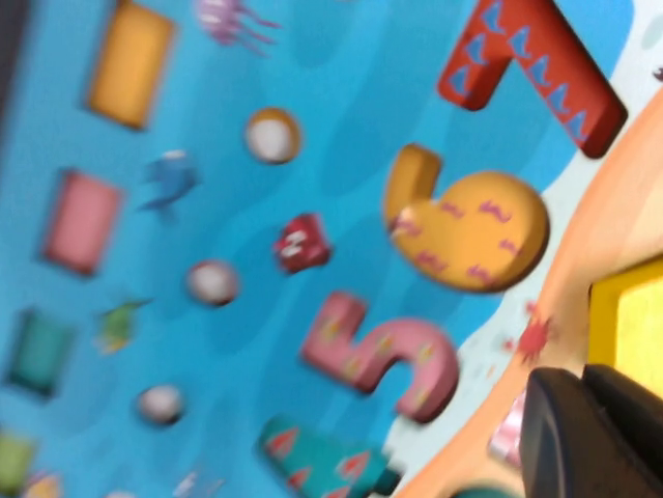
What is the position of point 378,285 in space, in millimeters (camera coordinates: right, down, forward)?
(11, 7, 150)

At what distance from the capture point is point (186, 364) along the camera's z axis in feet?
0.53

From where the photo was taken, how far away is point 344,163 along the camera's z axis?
143mm

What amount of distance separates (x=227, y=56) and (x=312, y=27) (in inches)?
0.77

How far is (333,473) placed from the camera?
0.17 m

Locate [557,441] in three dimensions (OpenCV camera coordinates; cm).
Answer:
(3.1, 2.6, 8.8)

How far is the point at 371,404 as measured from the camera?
15.9cm

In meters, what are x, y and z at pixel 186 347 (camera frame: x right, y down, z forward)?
(-0.037, 0.023, 0.159)

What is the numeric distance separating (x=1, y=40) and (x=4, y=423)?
9.7 centimetres

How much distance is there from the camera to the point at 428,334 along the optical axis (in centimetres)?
15.3

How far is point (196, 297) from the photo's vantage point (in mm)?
155

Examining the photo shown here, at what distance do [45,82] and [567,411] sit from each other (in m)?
0.13

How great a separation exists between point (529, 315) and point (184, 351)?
85 mm

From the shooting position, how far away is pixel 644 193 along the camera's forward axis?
5.51 inches

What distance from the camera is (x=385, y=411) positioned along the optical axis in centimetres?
15.9

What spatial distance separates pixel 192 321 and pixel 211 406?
0.077 feet

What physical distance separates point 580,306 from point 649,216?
25 millimetres

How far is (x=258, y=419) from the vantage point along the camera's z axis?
0.533ft
